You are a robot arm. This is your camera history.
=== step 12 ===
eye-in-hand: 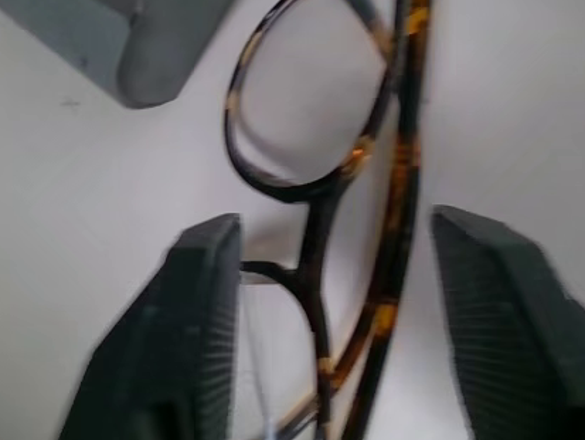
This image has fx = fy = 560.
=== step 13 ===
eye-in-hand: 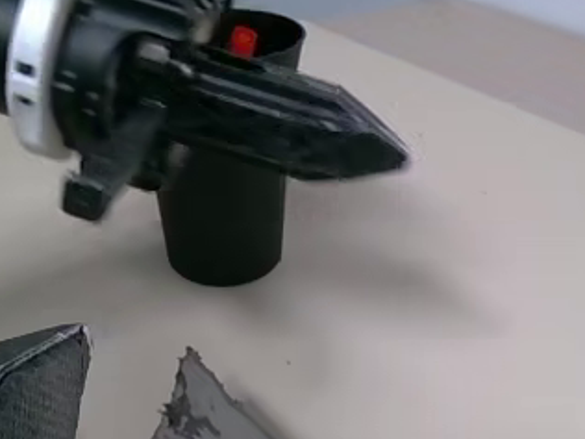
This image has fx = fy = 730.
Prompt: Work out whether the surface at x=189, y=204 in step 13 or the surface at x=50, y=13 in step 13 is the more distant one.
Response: The surface at x=189, y=204 in step 13

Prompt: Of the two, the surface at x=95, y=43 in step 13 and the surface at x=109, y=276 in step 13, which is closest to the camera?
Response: The surface at x=95, y=43 in step 13

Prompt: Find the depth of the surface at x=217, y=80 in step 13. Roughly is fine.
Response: 0.23 meters

